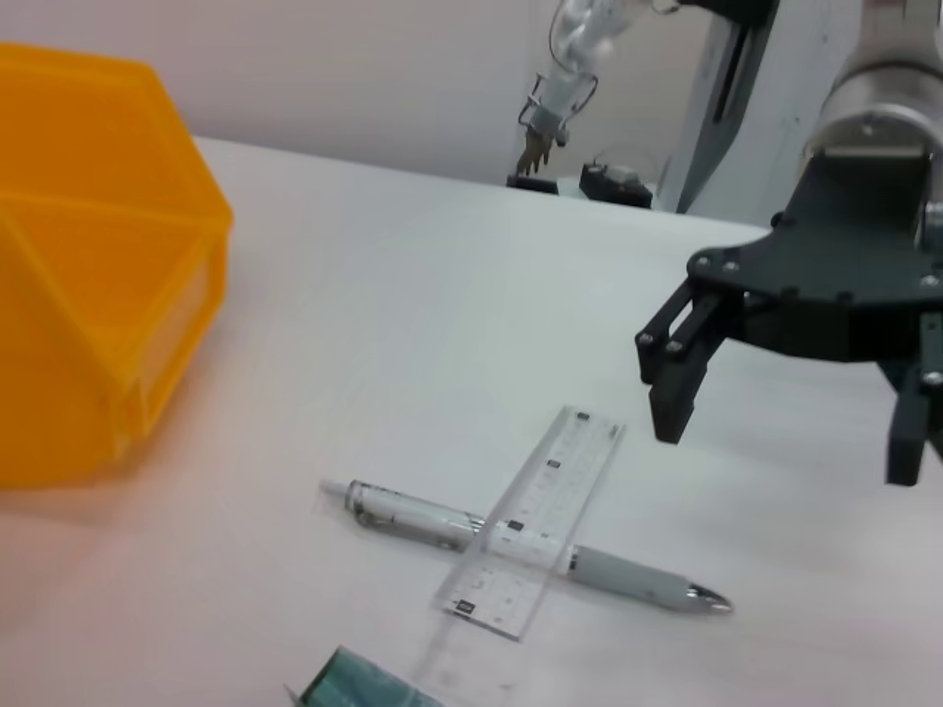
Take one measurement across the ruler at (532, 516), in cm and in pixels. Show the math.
Physical size ≈ 3.1 cm
Endpoints: (501, 498), (569, 539)
Size in pixels = √((569 − 501)² + (539 − 498)²) = 79 px
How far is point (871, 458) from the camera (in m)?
0.412
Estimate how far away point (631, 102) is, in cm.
222.5
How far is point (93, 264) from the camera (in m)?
0.388
